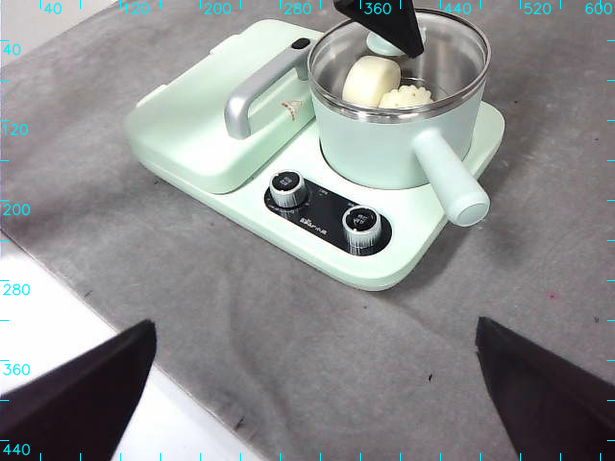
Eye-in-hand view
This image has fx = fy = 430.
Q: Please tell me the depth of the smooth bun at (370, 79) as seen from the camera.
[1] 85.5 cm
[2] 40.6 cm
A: 2
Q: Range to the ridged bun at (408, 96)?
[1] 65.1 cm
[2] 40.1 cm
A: 2
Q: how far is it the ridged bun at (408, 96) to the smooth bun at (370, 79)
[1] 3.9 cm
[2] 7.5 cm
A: 1
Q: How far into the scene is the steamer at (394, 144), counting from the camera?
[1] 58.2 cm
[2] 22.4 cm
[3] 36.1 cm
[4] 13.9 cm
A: 3
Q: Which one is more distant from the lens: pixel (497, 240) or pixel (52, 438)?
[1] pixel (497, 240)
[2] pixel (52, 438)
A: 1
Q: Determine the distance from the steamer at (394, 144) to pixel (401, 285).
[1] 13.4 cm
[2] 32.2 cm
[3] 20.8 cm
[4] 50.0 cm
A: 1
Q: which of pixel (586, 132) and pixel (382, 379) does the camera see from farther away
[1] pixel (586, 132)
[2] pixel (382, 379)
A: 1
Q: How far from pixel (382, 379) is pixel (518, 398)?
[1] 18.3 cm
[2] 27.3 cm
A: 2
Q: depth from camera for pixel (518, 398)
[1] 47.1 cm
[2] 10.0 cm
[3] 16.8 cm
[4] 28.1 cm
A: 2
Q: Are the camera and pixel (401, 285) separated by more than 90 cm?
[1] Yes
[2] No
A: 2
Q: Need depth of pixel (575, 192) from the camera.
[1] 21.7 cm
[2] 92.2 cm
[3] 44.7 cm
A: 3
